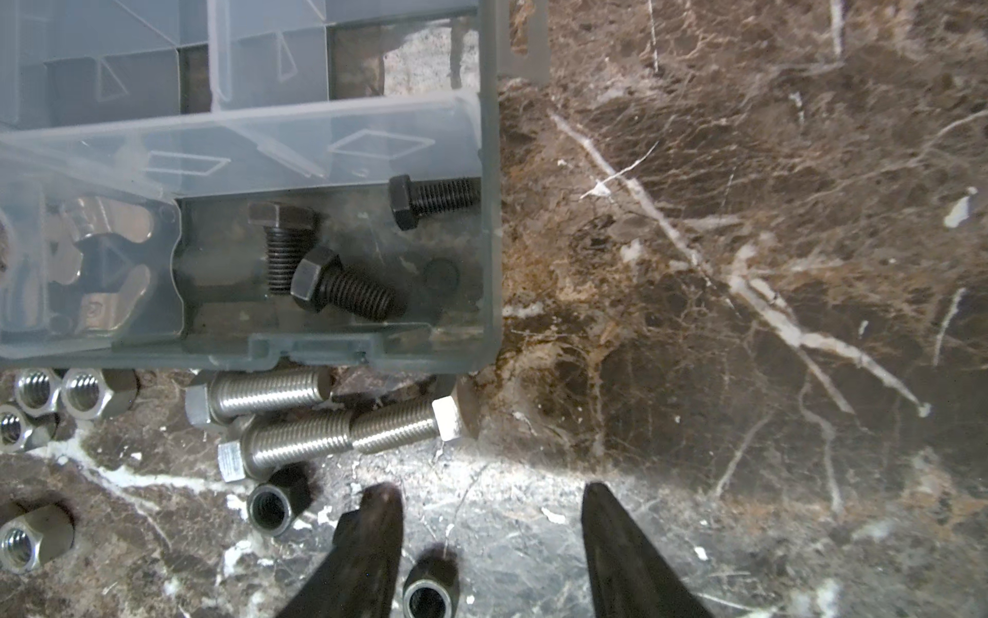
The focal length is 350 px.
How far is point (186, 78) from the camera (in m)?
0.159
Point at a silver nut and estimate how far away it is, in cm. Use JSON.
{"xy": [98, 391], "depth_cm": 16.1}
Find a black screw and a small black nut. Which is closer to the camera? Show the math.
Black screw: pixel (289, 222), depth ~ 13.3 cm
Small black nut: pixel (279, 498), depth ~ 15.4 cm
Depths: 13.3 < 15.4
Answer: black screw
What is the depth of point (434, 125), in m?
0.098
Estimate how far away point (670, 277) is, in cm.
13.6
